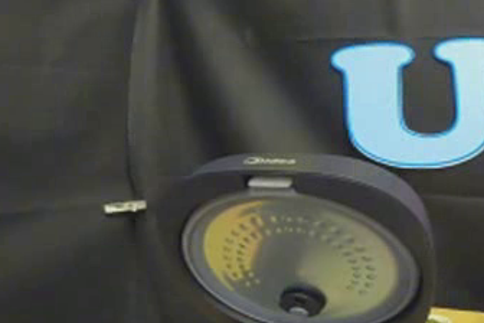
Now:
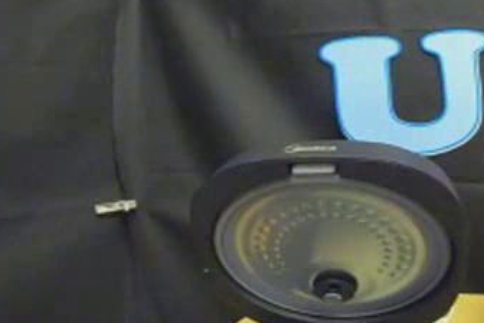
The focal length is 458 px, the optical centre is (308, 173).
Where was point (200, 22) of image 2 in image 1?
[216, 26]
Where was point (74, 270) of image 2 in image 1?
[81, 266]
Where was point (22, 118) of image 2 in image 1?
[36, 117]
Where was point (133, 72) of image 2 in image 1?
[149, 74]
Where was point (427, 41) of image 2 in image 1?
[440, 49]
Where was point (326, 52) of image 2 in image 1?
[338, 59]
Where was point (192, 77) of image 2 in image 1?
[205, 80]
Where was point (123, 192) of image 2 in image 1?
[133, 193]
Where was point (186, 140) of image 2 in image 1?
[198, 143]
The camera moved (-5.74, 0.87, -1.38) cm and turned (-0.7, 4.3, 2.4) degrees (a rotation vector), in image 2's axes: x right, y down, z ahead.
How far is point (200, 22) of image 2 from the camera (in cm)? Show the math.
In image 1: (216, 26)
Lens distortion: too large to triangulate
Depth ≈ 99.3 cm
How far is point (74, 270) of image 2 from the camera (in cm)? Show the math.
In image 1: (81, 266)
Lens distortion: too large to triangulate
Depth ≈ 99.3 cm
